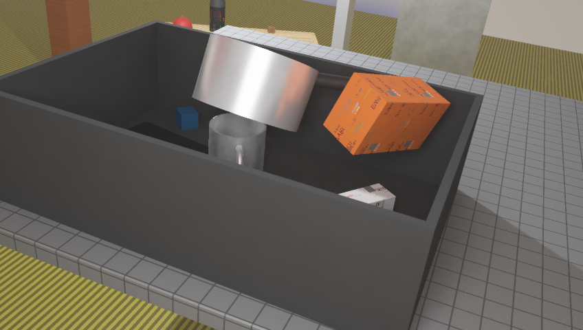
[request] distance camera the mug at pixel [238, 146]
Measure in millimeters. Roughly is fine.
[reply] 836 mm.
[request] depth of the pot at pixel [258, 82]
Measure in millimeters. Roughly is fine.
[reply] 758 mm.
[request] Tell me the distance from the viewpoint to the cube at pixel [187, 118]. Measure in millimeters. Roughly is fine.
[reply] 1022 mm.
